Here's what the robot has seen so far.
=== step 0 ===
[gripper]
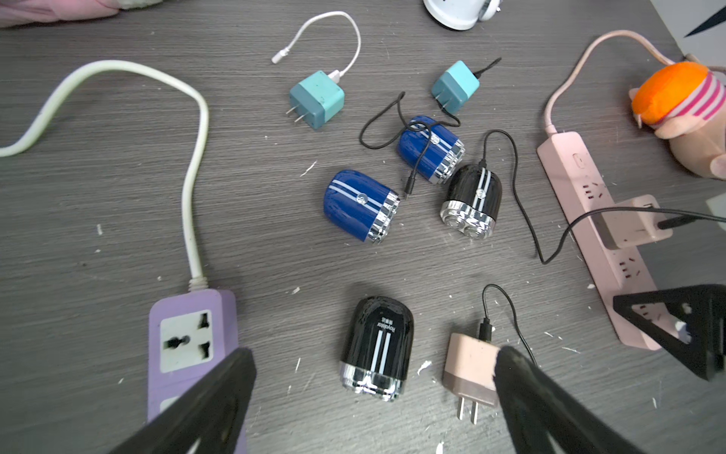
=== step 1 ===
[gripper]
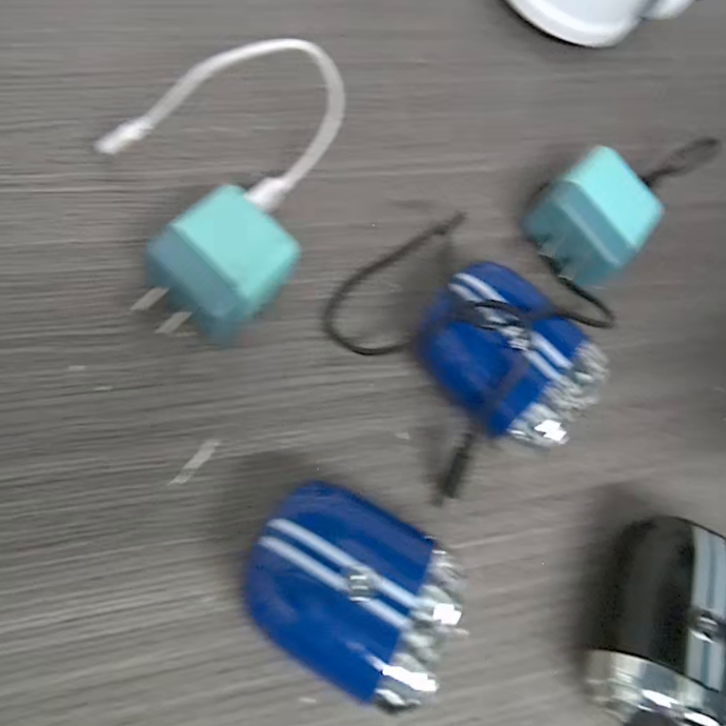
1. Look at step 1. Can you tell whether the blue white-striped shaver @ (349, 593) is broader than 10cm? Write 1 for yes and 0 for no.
0
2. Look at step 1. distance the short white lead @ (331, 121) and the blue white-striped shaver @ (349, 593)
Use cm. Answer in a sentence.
Measured point to point, the short white lead @ (331, 121) and the blue white-striped shaver @ (349, 593) are 21.0cm apart.
